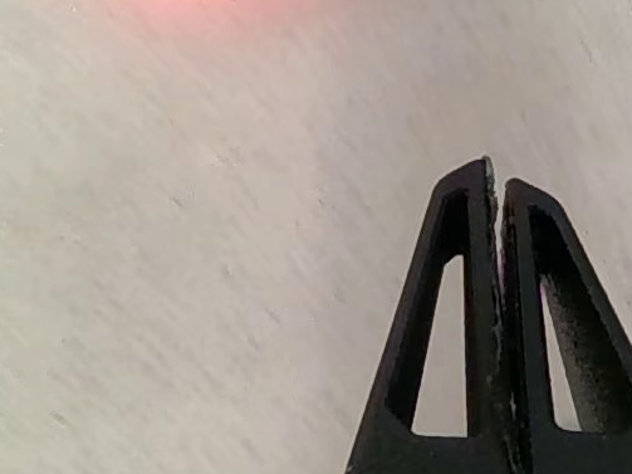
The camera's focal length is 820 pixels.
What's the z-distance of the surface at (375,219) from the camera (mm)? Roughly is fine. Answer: ~285 mm.
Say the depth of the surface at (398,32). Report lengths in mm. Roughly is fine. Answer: ~311 mm.
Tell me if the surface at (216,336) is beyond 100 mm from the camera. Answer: Yes.
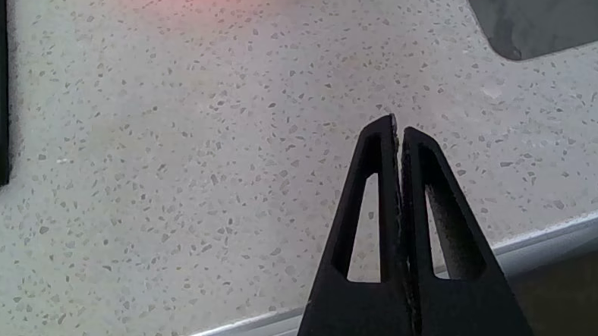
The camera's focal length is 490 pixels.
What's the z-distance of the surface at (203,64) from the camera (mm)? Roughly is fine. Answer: ~303 mm.
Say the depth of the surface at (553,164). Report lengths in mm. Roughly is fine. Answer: ~261 mm.
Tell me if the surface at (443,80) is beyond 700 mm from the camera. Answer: No.
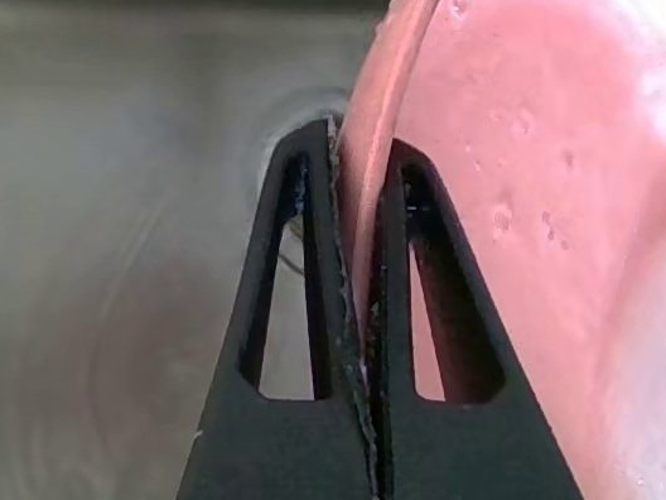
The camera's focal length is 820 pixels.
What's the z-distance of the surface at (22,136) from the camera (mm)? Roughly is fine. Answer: ~398 mm.
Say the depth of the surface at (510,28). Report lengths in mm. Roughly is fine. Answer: ~179 mm.
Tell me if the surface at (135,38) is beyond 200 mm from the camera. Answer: Yes.
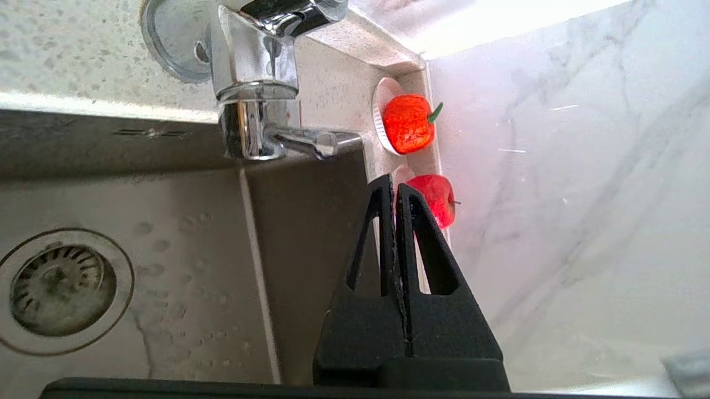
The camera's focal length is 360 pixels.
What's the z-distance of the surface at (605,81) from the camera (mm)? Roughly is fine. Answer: ~453 mm.
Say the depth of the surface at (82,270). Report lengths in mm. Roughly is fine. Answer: ~345 mm.
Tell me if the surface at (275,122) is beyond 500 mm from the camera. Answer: No.
